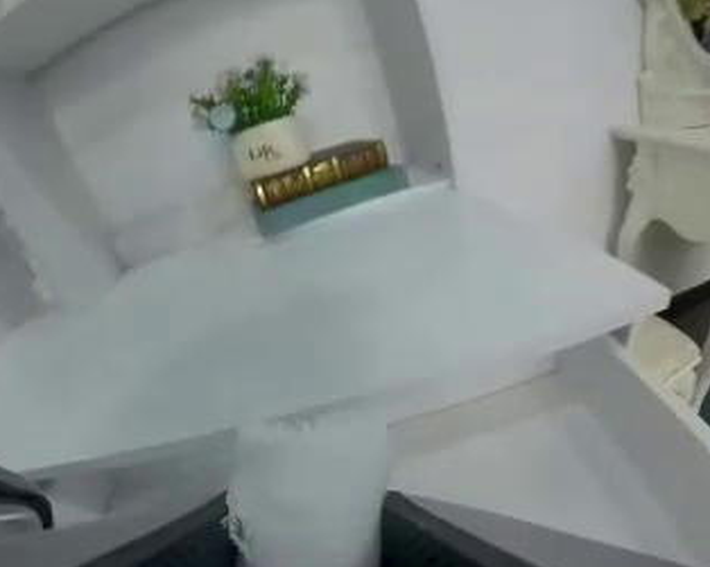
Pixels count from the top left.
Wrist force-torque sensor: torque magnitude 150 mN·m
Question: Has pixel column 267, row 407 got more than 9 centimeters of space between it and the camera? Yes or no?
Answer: yes

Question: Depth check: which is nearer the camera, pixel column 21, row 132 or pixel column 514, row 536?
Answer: pixel column 514, row 536

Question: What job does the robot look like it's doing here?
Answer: probably wiping the white surface

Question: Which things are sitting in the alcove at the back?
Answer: a potted plant and two books

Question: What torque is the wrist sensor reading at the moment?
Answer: The wrist sensor is reading a torque of 150 mN·m.

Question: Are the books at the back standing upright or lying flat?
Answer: They are lying flat, one on top of the other.

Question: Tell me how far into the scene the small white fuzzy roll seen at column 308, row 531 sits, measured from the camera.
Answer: approximately 7.0 centimeters

